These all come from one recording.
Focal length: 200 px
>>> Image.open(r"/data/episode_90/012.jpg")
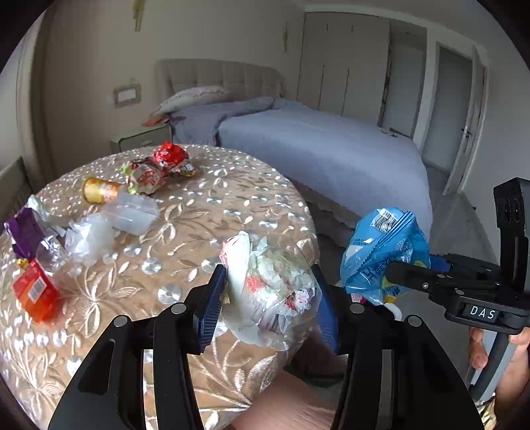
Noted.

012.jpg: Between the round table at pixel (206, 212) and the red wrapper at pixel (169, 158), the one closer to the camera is the round table.
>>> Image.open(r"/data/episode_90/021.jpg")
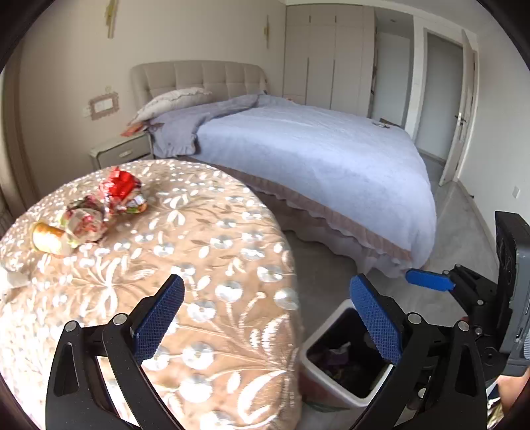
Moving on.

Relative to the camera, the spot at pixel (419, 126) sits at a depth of 2499 mm.
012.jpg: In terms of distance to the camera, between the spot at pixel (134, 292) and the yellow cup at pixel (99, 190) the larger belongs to the yellow cup at pixel (99, 190).
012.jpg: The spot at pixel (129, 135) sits 1191 mm from the camera.
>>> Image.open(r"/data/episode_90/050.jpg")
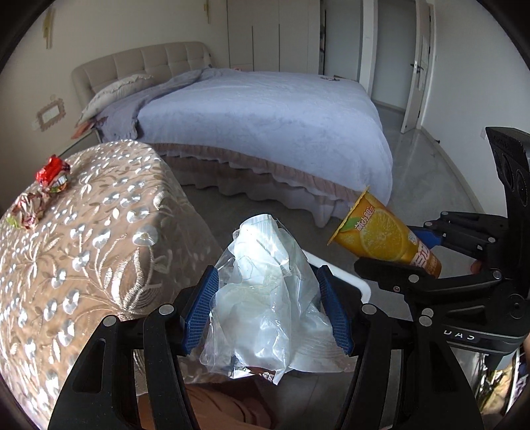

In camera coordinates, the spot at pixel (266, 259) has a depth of 95 mm.
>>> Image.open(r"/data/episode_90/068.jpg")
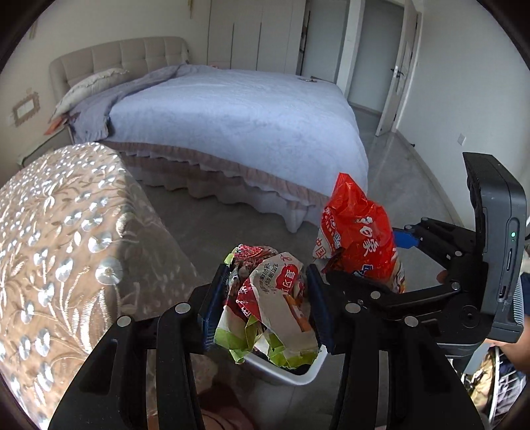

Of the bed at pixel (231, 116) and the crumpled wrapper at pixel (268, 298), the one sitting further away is the bed.
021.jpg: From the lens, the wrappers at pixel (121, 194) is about 256 mm away.
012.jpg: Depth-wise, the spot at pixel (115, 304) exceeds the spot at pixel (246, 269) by 47 mm.
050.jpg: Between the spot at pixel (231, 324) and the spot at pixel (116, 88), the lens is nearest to the spot at pixel (231, 324).
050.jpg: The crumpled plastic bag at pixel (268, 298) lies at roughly 87 mm from the camera.
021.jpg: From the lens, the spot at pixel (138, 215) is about 275 mm away.
